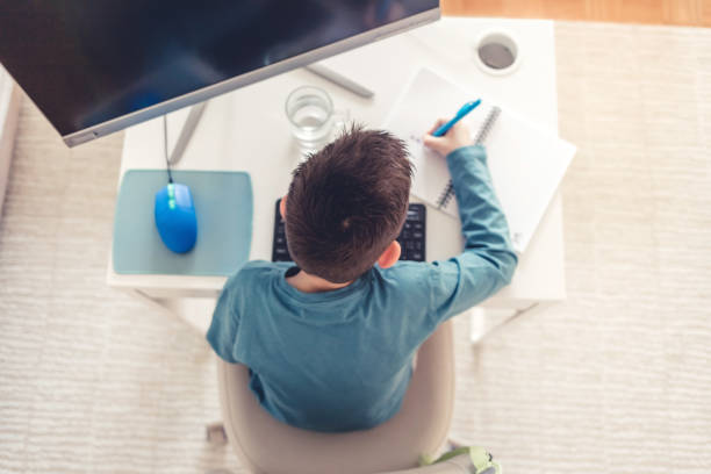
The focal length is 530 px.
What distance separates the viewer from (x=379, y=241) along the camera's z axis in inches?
25.5

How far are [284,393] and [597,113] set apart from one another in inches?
53.3

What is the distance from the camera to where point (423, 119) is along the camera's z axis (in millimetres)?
946

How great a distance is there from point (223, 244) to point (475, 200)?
43cm

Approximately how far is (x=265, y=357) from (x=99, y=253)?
98cm

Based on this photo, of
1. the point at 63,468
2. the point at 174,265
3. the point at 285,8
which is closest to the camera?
the point at 285,8

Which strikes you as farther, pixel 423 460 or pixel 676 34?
pixel 676 34

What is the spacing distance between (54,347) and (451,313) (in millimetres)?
1168

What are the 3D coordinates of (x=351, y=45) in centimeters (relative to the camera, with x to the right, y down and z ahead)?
(-1, -30, 83)

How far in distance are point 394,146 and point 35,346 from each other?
127cm

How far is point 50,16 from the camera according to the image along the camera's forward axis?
598 mm

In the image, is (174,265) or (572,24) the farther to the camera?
(572,24)

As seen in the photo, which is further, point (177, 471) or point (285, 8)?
point (177, 471)

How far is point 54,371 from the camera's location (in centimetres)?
142

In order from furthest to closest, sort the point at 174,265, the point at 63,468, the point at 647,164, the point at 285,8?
1. the point at 647,164
2. the point at 63,468
3. the point at 174,265
4. the point at 285,8

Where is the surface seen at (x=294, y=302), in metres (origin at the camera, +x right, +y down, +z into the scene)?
(-0.08, 0.09, 0.69)

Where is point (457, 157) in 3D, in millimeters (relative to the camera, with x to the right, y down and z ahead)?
(171, -134, 888)

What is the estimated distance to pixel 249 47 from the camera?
0.77m

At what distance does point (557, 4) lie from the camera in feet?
5.65

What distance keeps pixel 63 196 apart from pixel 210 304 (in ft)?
1.90

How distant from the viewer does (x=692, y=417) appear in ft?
4.75

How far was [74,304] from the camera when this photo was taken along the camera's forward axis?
57.9 inches

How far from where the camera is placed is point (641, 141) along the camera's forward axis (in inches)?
64.4
